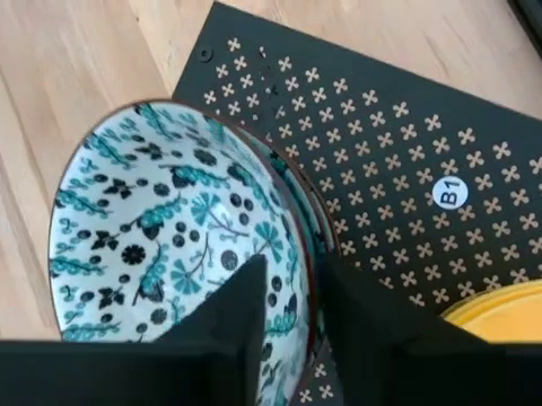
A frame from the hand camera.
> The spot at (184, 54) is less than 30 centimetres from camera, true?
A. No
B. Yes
A
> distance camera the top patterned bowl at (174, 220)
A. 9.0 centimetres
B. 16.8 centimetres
B
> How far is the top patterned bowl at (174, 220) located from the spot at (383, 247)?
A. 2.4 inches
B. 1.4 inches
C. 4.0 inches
C
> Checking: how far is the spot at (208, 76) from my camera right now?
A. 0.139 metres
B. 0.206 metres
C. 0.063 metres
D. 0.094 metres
B
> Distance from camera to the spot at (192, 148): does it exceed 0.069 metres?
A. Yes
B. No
A
